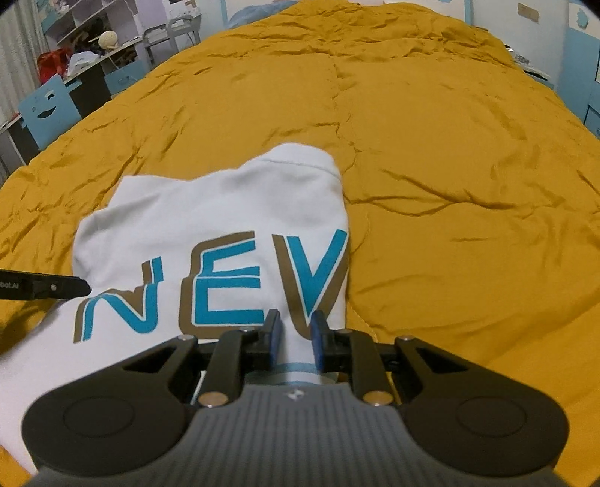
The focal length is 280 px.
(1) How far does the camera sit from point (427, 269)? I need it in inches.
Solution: 7
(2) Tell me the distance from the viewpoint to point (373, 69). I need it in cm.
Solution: 50
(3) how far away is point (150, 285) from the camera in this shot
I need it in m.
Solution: 0.17
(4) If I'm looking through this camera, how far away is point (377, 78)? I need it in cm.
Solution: 45
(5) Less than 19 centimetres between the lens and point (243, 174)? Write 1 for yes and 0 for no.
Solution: 0
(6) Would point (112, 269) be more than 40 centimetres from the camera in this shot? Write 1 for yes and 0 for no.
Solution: 0
